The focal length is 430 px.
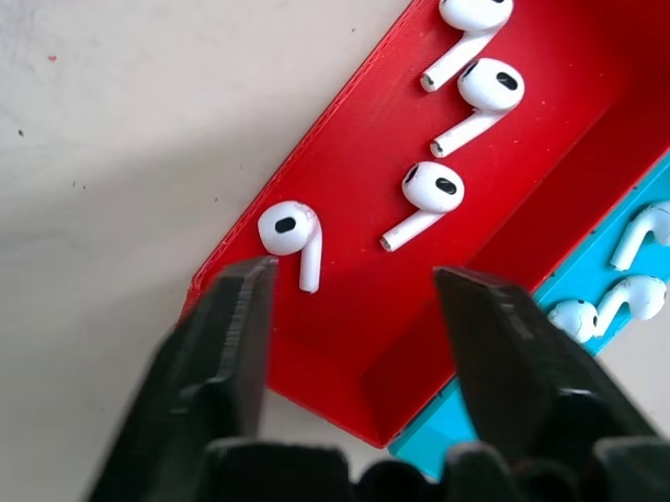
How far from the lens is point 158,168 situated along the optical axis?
127 millimetres

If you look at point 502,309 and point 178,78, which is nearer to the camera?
point 502,309

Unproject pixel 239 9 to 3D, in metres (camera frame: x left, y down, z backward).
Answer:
(0.026, -0.067, -0.118)

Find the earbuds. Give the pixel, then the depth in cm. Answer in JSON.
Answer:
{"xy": [287, 234], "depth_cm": 13.1}

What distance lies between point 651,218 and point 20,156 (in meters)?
0.202

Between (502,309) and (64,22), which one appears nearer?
(502,309)

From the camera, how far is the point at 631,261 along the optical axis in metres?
0.155

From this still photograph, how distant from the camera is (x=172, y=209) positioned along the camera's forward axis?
0.434 feet

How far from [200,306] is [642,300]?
0.159 meters

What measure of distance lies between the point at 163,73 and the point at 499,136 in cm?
10.5

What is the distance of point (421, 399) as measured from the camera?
0.450ft

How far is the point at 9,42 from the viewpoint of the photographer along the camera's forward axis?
11.0cm

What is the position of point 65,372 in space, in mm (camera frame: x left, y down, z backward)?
(90, 40, -142)

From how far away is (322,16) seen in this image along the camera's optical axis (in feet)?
0.401

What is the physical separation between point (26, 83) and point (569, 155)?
16.6 centimetres

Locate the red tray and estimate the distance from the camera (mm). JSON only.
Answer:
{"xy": [343, 348], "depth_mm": 157}

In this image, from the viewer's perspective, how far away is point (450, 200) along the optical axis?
0.428ft

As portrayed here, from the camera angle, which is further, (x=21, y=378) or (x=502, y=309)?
(x=21, y=378)

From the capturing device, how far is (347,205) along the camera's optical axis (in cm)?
14.0
